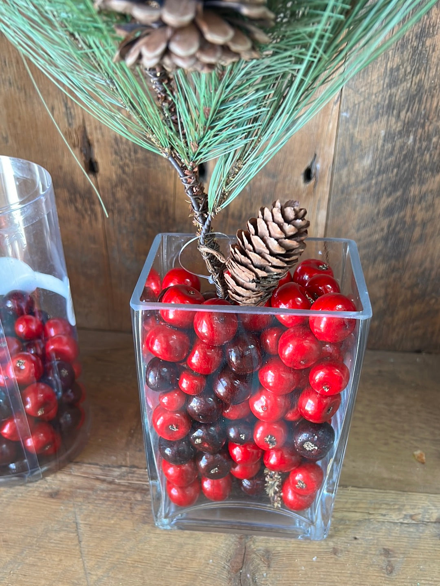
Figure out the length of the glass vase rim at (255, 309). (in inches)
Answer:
4.3 in
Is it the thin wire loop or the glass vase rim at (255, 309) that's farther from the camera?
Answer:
the thin wire loop
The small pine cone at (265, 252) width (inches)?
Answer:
1.1 in
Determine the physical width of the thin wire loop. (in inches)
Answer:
1.0 in
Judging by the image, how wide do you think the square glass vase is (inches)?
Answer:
4.1 in
